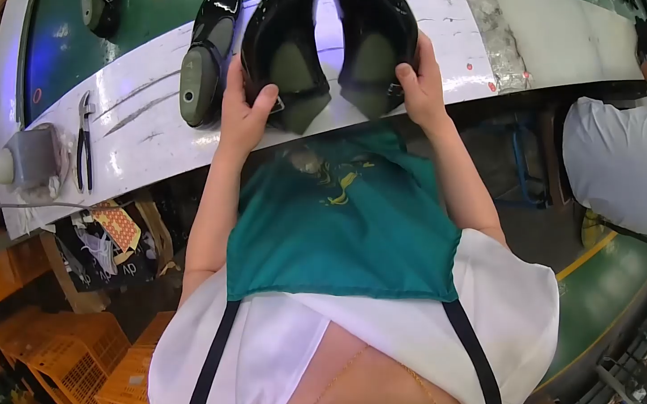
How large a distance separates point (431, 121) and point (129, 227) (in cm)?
65.5

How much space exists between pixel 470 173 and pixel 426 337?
9.41 inches

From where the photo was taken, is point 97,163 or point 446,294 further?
point 97,163

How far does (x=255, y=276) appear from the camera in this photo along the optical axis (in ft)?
0.812

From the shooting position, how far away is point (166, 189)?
783 millimetres

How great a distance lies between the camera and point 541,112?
2.300 ft

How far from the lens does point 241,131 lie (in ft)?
1.005

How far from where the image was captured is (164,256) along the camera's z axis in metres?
0.671

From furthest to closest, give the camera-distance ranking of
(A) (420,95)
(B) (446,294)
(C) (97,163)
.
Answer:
(C) (97,163) > (A) (420,95) > (B) (446,294)

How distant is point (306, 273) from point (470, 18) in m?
0.495

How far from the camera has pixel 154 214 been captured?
66.4 cm

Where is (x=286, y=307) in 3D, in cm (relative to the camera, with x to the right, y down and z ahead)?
(-3.1, 8.8, 21.5)

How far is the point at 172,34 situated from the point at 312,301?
454mm

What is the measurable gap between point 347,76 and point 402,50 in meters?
0.069

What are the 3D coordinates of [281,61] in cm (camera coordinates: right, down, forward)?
(-4.1, -13.6, 24.0)

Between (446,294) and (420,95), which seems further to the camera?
(420,95)

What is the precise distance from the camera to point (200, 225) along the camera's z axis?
368 millimetres

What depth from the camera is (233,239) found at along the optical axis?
12.19 inches

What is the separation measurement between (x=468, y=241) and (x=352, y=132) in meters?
0.347

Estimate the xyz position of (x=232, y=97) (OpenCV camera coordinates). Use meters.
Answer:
(-0.103, -0.117, 0.283)

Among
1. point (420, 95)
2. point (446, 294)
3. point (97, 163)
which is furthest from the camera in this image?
point (97, 163)

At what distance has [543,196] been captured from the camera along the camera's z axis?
0.763 meters
